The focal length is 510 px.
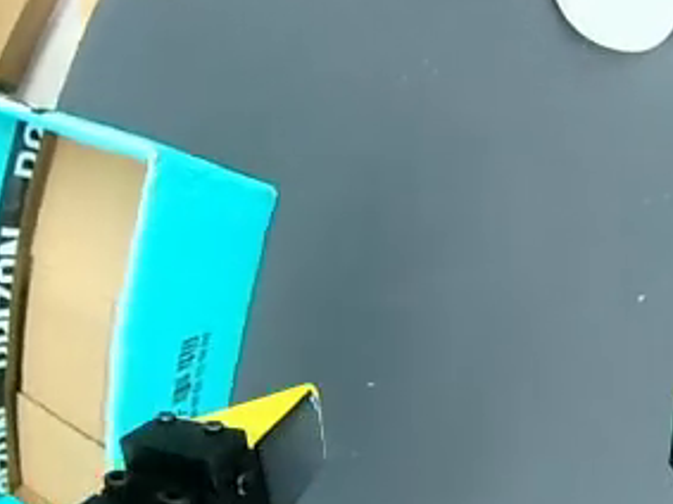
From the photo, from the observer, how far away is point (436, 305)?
30.3 cm

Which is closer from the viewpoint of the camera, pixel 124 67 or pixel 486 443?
pixel 486 443

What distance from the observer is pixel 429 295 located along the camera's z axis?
303 mm

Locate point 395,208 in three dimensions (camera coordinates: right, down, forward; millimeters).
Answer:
(36, -27, 306)

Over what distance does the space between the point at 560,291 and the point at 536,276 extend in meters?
0.02

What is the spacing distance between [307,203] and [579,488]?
26.2 cm

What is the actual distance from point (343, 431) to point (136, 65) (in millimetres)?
301

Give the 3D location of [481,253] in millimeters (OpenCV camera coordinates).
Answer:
(87, 1, 295)

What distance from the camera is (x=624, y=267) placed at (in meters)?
0.28

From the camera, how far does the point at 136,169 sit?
1.131 ft

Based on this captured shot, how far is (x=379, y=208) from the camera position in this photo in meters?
0.31

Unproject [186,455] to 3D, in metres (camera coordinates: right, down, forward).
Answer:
(-0.027, 0.033, 0.078)

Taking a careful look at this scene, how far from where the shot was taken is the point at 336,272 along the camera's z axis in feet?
1.04

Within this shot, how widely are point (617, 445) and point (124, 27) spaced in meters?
0.48

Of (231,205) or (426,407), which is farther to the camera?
(426,407)

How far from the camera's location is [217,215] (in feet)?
0.83

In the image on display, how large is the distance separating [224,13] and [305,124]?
4.38 inches

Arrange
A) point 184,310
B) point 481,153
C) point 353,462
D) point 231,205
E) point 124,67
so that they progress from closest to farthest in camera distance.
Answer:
point 184,310, point 231,205, point 481,153, point 353,462, point 124,67

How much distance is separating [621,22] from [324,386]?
0.981 ft

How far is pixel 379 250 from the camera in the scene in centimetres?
30.9

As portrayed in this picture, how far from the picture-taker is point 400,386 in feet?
1.02

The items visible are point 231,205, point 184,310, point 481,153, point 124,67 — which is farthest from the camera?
point 124,67

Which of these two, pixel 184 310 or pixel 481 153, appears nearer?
pixel 184 310
